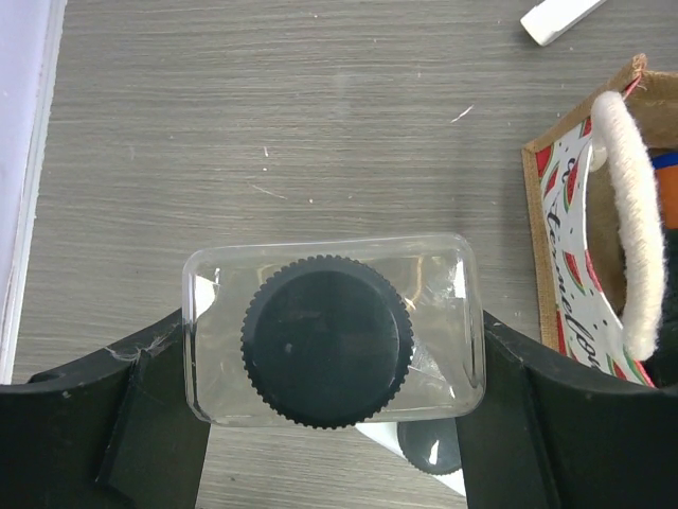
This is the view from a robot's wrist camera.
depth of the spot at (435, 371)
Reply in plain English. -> I'd say 3.8 in.
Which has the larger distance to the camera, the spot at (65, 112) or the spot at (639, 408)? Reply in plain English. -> The spot at (65, 112) is more distant.
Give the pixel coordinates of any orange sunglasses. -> I'd need a view that shows the orange sunglasses, and this one doesn't.
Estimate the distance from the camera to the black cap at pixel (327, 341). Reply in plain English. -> Looks like 3.4 in.
